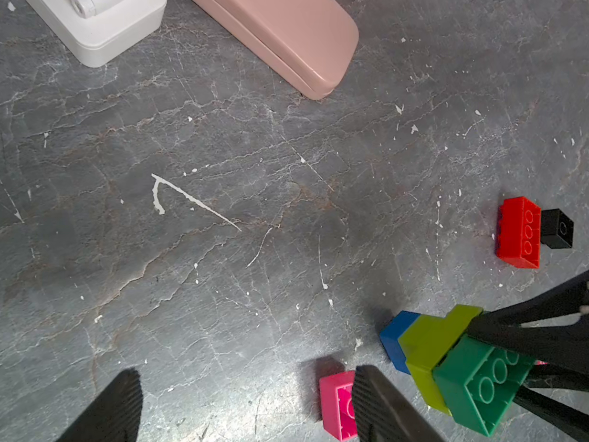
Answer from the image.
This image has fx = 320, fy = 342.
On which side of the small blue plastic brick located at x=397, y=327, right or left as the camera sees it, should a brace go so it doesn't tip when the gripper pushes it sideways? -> right
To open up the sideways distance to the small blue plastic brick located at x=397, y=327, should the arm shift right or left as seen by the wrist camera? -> left
